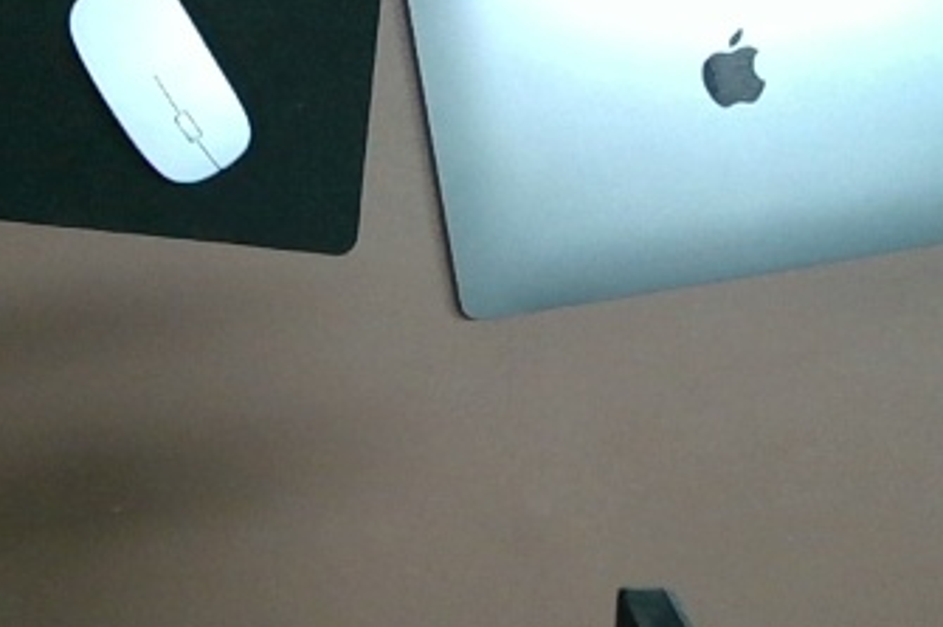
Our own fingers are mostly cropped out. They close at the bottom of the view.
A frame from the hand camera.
Gripper-view vertical move to the laptop: up
remaining gripper advance to the laptop (centimetres): 39
the laptop lateral position vs fingertips (centimetres; positive means right): 19
